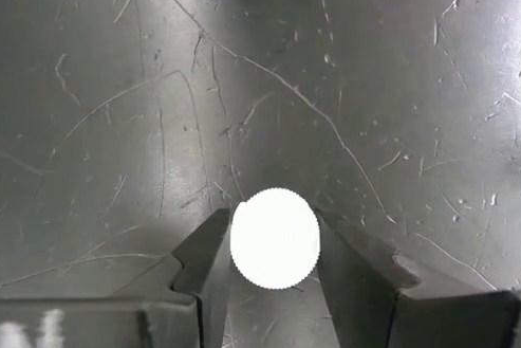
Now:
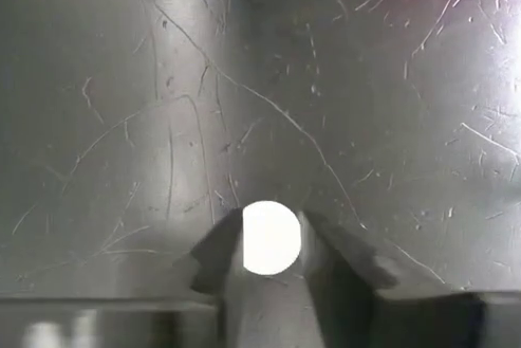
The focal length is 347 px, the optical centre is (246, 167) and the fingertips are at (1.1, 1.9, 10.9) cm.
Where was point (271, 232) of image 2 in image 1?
[283, 222]
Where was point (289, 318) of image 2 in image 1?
[305, 329]
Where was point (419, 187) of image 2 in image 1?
[455, 171]
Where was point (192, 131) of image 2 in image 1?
[186, 113]
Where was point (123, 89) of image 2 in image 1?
[103, 66]
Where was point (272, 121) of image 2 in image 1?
[278, 98]
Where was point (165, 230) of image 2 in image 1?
[157, 229]
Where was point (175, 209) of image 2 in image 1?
[169, 206]
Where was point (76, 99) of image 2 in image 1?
[48, 81]
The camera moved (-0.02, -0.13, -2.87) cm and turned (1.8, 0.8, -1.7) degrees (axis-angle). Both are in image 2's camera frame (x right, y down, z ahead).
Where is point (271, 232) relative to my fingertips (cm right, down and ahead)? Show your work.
Match in image 1: (283, 222)
Lens distortion: small
Without the rotation = (283, 222) rotated by (-1.8, -0.8, 1.7) degrees = (276, 234)
Shift in x = 276 - 271 = 5 px, too small to triangulate
Estimated depth ~ 12.5 cm
Right of the camera = (x - centre x) * depth / focal length = (271 - 246) * 12.5 / 347 = 0.9 cm
Down from the camera = (y - centre y) * depth / focal length = (232 - 167) * 12.5 / 347 = 2.3 cm
From the fingertips = (right, down, depth) - fingertips = (0.9, 2.3, 12.5) - (1.1, 1.9, 10.9) = (-0.2, 0.4, 1.6) cm
If I closed now, would that point be between the fingertips? maybe
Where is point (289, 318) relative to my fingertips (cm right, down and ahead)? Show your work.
Match in image 1: (305, 329)
Lens distortion: small
Without the rotation = (305, 329) rotated by (-1.8, -0.8, 1.7) degrees = (296, 344)
Shift in y = 344 - 318 = 26 px
Pixels from centre = 344 - 167 = 177 px
Depth = (focal length * move down - pixels from centre * move ahead) / shift = (347 * (-0.13) - 177 * (-2.87)) / 26 = (-45.11 - (-507.99)) / 26 = 462.88 / 26 = 17.8 cm
Right of the camera = (x - centre x) * depth / focal length = (289 - 246) * 17.8 / 347 = 2.2 cm
Down from the camera = (y - centre y) * depth / focal length = (318 - 167) * 17.8 / 347 = 7.7 cm
From the fingertips = (right, down, depth) - fingertips = (2.2, 7.7, 17.8) - (1.1, 1.9, 10.9) = (1.1, 5.8, 6.9) cm
If I closed now, would that point be between the fingertips? no
